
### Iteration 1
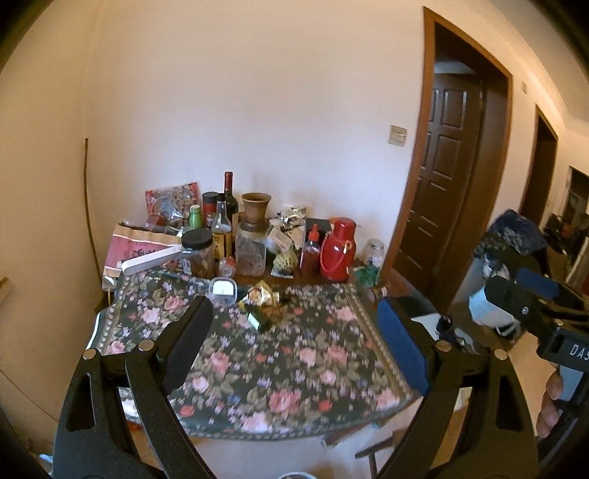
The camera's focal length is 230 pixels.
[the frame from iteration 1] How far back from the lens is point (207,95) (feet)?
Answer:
It's 2.2 ft away.

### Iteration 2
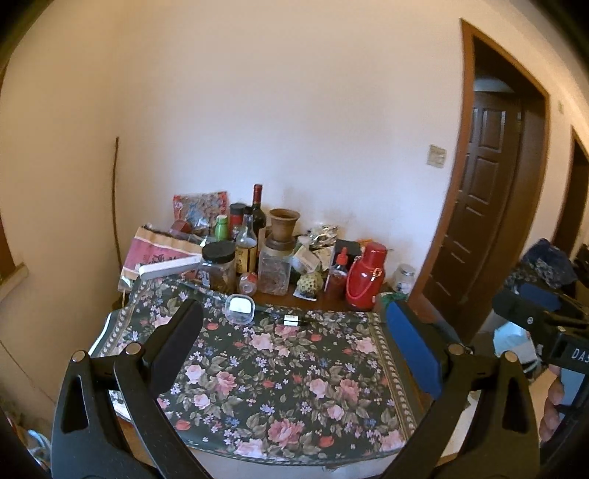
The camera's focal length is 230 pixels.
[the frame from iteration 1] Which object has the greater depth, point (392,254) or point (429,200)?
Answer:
Point (429,200) is further away.
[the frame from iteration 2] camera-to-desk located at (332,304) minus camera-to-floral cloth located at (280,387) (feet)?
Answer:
Approximately 0.9 ft.
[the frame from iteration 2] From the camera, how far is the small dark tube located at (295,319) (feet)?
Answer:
Its depth is about 1.8 ft.
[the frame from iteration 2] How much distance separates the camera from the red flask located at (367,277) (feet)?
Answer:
1.9 ft or so.
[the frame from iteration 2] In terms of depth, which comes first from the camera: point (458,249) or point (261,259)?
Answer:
The nearer one is point (261,259).
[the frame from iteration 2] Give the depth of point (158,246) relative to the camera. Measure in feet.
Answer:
About 2.0 ft.
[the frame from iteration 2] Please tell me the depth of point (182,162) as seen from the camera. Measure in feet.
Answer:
The camera is 2.6 ft from point (182,162).
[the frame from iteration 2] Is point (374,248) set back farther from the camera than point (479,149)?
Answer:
no
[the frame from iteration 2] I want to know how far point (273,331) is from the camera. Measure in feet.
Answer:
Somewhere near 1.7 ft.
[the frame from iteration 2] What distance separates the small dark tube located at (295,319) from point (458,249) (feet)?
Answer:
Roughly 5.4 ft in a straight line.
